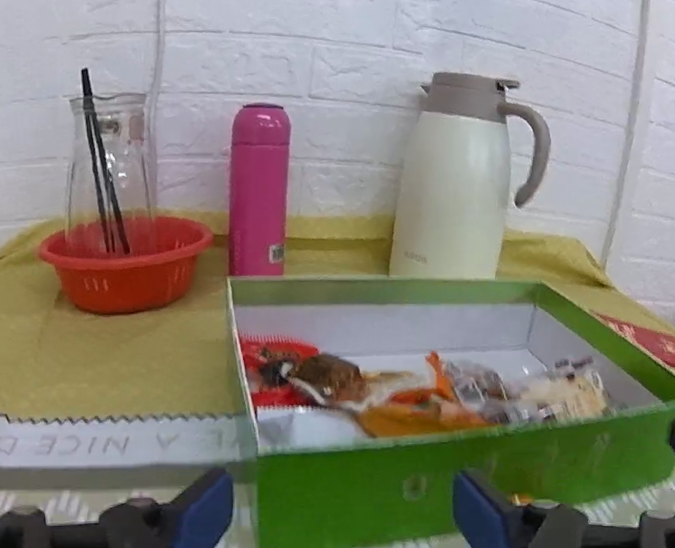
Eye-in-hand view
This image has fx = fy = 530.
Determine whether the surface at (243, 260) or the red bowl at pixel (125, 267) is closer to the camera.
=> The red bowl at pixel (125, 267).
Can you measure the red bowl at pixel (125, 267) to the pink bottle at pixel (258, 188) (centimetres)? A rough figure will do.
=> 17 cm.
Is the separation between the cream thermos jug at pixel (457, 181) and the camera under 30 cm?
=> Nope.
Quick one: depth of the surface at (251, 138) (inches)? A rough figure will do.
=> 21 in.
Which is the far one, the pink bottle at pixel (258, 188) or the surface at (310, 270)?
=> The surface at (310, 270).
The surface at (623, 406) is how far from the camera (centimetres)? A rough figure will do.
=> 34 cm.
